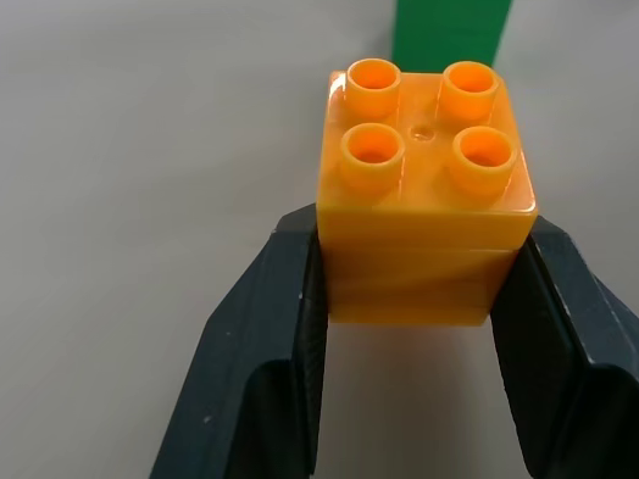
Q1. Could you tell me the width of the orange-yellow cube at (427,207)?
A1. 0.032 m.

Q2. What's the span of the orange-yellow cube at (427,207) along its longest direction?
A2. 0.046 m.

Q3. Please report the distance between the lens and the orange-yellow cube at (427,207).
A3. 0.071 m.

